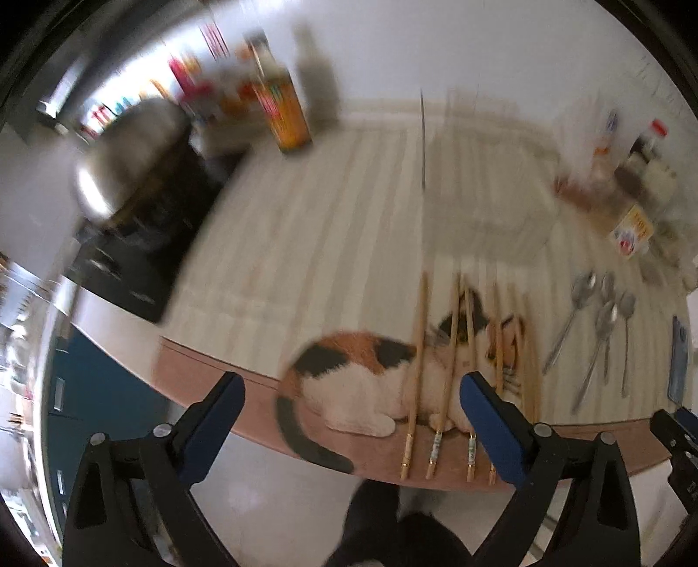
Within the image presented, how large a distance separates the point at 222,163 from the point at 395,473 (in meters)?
0.624

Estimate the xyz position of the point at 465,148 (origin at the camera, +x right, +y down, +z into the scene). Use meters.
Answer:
(0.201, -0.259, 0.390)

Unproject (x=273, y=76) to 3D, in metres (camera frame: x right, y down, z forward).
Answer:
(-0.120, -0.337, 0.297)

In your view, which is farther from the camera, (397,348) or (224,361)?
(224,361)

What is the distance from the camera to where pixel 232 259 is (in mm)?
367

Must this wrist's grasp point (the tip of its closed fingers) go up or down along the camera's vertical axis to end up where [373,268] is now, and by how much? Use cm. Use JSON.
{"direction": "up", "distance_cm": 6.8}

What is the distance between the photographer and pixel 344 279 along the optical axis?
0.326m

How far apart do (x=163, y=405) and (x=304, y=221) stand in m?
1.284

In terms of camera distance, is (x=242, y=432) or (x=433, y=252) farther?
(x=433, y=252)

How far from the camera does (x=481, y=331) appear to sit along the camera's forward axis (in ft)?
0.903

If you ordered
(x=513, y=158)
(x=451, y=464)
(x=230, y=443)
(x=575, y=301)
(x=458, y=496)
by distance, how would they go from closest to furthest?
(x=451, y=464) → (x=575, y=301) → (x=513, y=158) → (x=458, y=496) → (x=230, y=443)

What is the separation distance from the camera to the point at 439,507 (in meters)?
0.757

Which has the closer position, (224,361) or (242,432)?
(242,432)

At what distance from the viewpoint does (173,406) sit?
1065 mm

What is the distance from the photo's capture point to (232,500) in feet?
2.880

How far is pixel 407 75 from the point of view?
0.335 meters

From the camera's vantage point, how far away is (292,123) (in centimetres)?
37.5

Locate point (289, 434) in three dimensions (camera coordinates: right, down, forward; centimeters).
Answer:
(-6.9, 15.3, 26.3)

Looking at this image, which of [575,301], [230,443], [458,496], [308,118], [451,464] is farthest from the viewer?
[230,443]

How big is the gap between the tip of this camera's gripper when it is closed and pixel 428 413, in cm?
16.9

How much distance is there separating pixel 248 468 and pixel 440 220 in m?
1.214

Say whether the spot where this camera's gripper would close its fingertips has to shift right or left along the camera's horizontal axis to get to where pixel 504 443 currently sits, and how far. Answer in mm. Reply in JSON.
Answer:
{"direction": "right", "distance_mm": 51}

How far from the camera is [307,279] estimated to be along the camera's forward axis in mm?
334

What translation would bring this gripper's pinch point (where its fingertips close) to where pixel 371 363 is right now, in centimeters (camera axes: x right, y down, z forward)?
(2.2, 3.7, 15.1)

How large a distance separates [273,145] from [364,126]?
187mm

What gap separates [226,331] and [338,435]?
0.194 m

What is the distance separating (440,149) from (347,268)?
10.97 inches
